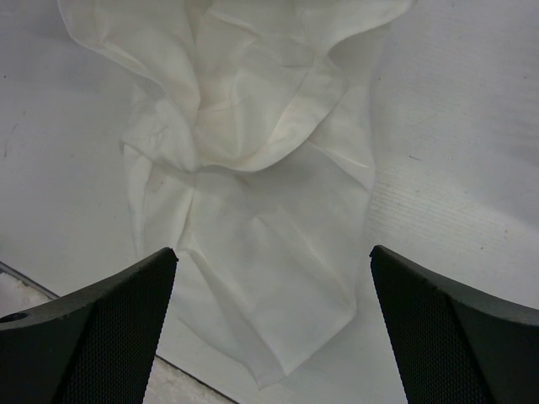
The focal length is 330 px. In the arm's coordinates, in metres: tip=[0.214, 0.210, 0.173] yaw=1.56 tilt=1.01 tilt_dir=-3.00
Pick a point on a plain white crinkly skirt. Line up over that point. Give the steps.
Plain white crinkly skirt: pixel (249, 163)
Going straight down, the gripper lands at: (315, 246)
Offset right in the picture: about -0.038 m
Offset up in the picture: about 0.060 m
Picture right, in the arm's axes = (cos(yaw), sin(yaw)) = (cos(1.56), sin(1.56)) = (0.011, 1.000)
Picture up, in the arm's axes = (-sin(yaw), cos(yaw)) = (-1.000, 0.011)
Move = offset right * picture right + offset up * picture up = -0.038 * (0.011, 1.000) + 0.060 * (-1.000, 0.011) = (-0.060, -0.037) m
New position = tip + move = (0.214, 0.210) + (-0.060, -0.037) = (0.154, 0.173) m
Distance to move = sqrt((-0.060)^2 + (-0.037)^2) = 0.070 m
Already lined up (within 0.02 m)? 0.070 >= 0.02, so no
